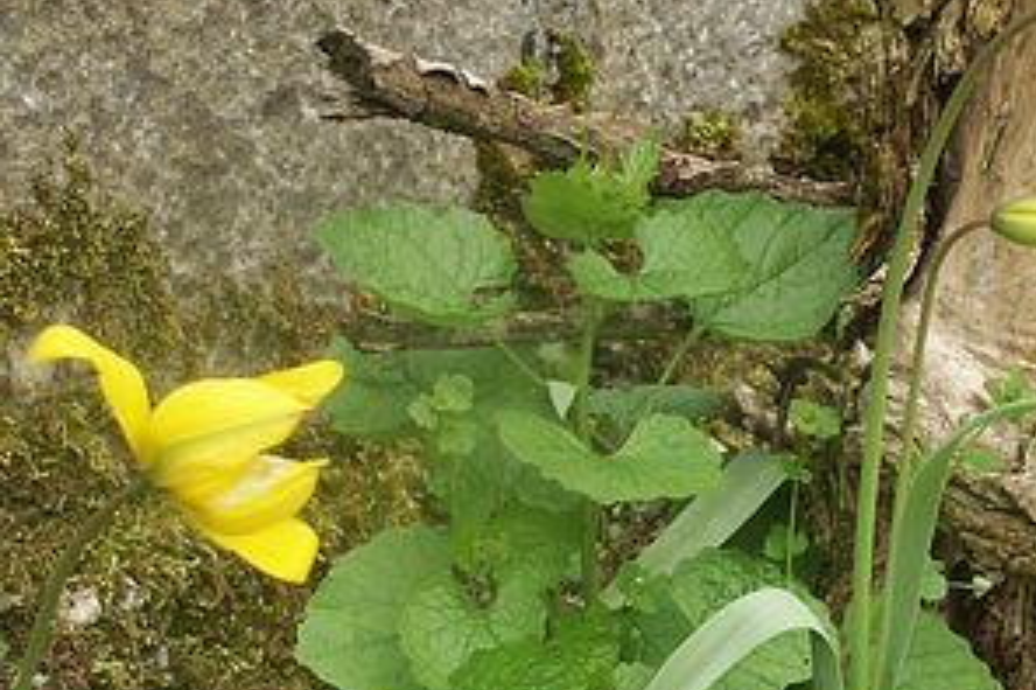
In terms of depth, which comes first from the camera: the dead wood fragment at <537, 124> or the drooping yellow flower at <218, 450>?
The drooping yellow flower
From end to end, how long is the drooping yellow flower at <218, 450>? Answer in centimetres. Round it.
About 9 cm
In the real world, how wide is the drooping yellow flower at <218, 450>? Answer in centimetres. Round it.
About 5 cm
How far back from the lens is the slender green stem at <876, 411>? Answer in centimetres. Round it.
About 102 cm
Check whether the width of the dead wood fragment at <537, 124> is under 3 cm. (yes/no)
Yes
